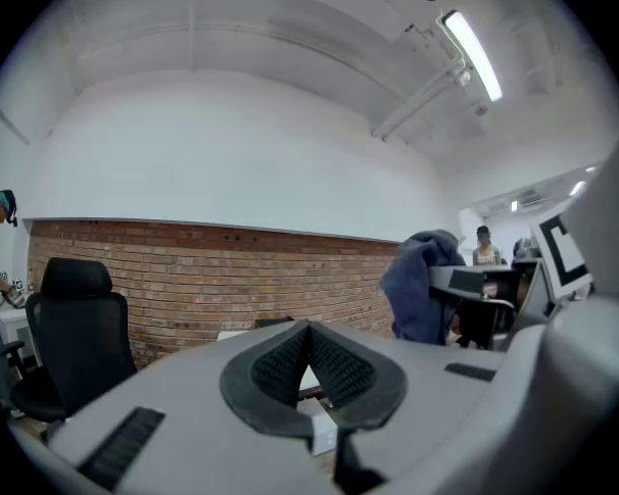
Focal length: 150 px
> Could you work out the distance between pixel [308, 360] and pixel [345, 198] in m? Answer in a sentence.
They're about 1.27 m apart.
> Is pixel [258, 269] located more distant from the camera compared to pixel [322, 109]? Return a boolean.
false
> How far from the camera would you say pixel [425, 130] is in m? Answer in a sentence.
Its depth is about 1.69 m.
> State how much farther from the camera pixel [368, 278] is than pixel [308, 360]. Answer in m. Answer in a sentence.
Pixel [368, 278] sits 1.30 m further back.
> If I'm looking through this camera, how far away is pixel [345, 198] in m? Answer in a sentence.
It's about 1.23 m away.
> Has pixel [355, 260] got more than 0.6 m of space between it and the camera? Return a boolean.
true
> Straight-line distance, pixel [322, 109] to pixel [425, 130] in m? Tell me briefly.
Roughly 1.73 m.
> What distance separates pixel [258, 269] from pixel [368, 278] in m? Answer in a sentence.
They're about 0.99 m apart.
